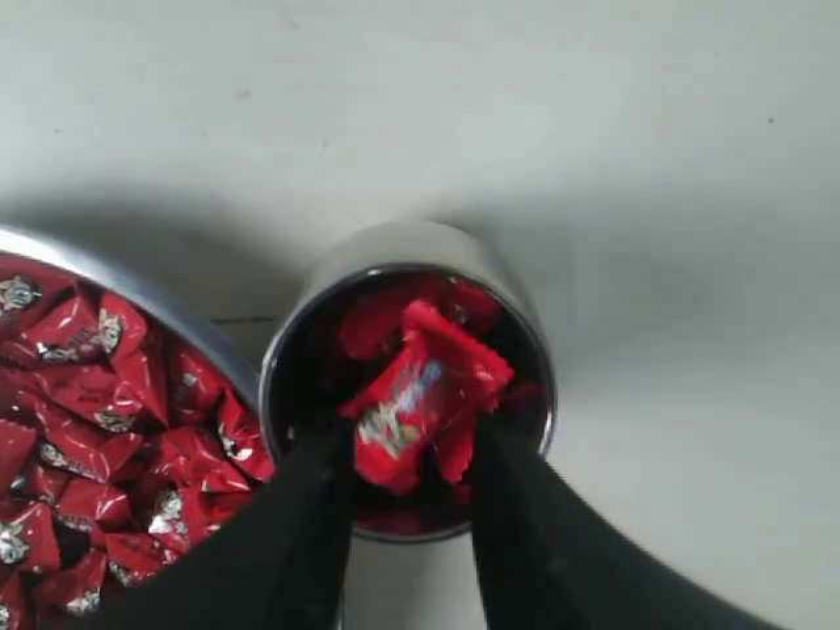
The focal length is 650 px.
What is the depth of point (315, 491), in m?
0.09
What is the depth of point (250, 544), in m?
0.07
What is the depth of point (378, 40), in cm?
20.3
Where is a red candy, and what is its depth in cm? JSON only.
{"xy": [28, 537], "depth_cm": 21.7}
